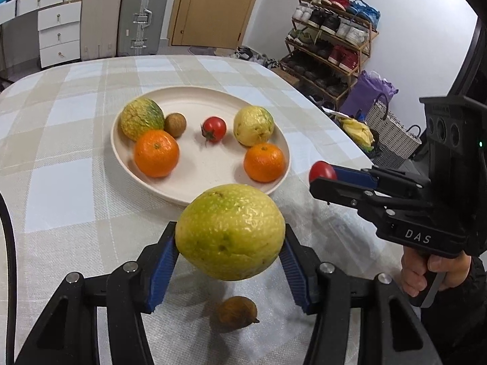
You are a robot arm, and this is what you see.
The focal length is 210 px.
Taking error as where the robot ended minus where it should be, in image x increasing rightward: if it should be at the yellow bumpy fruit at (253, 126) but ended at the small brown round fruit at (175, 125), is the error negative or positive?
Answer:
negative
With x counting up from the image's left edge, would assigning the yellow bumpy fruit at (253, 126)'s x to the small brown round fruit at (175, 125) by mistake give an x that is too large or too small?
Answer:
too large
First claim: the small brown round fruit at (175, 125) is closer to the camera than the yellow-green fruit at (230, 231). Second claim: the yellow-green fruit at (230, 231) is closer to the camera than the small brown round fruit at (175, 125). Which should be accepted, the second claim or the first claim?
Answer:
the second claim
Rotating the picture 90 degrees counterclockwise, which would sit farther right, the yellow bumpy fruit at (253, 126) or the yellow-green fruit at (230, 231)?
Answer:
the yellow-green fruit
